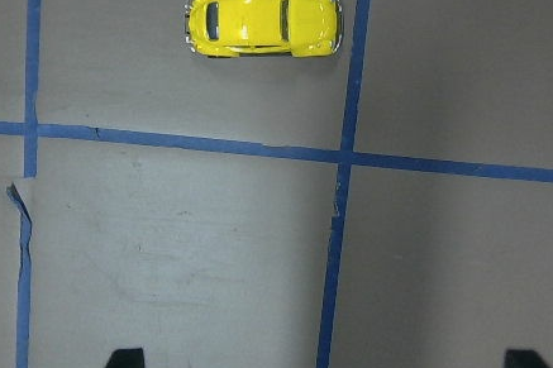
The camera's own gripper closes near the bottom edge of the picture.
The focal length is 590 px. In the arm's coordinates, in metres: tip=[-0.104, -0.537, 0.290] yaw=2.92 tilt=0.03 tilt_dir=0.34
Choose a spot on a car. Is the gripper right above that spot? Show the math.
Car: at (298, 23)
Where the gripper would land: (299, 181)
Error right in the picture: about -0.001 m
Error up in the picture: about 0.117 m
Picture right, in the arm's axes = (cos(yaw), sin(yaw)) = (cos(2.92), sin(2.92)) = (-0.976, 0.220)
Picture up, in the arm's axes = (-sin(yaw), cos(yaw)) = (-0.220, -0.976)
Move = error right * picture right + error up * picture up = -0.001 * (-0.976, 0.220) + 0.117 * (-0.220, -0.976) = (-0.025, -0.114) m
Goal = tip + move = (-0.104, -0.537) + (-0.025, -0.114) = (-0.129, -0.651) m
Distance to move = sqrt((-0.025)^2 + (-0.114)^2) = 0.117 m
Lined up (within 0.02 m)? 0.117 >= 0.02, so no
